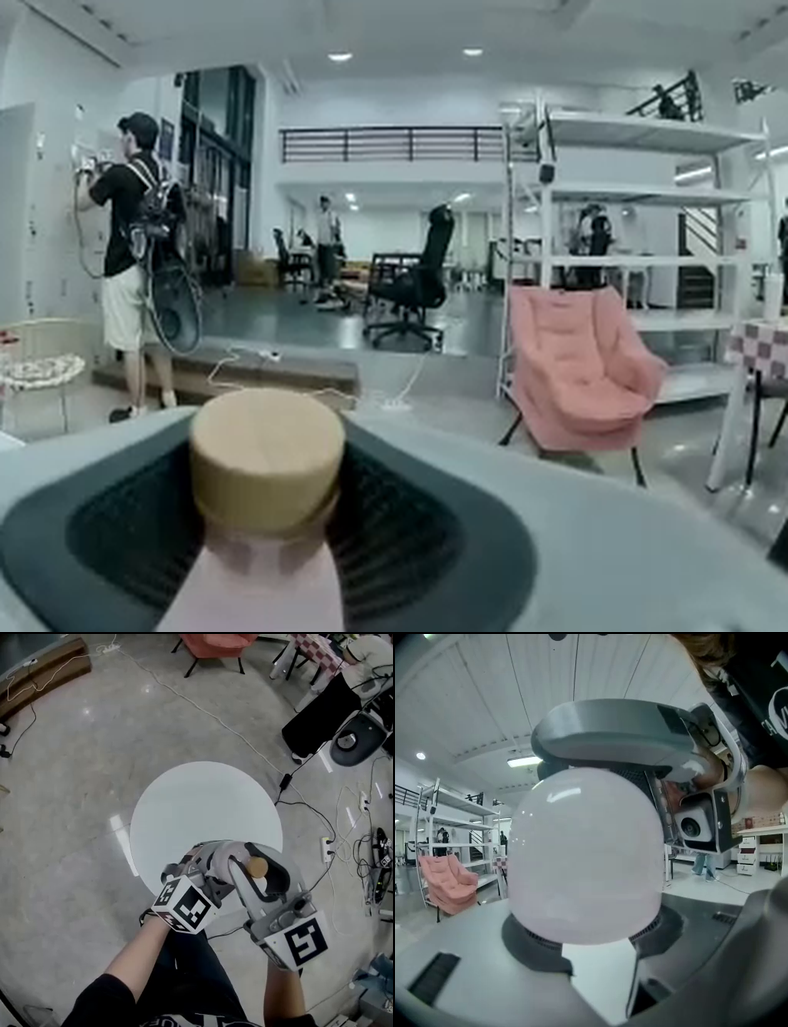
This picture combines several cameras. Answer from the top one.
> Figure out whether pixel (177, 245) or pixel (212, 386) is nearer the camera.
Pixel (177, 245).
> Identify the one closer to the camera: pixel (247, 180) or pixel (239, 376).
Pixel (239, 376).
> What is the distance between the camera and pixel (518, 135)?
2.44m.
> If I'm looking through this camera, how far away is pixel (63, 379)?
1.16m.
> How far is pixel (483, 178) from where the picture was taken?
5.47m.
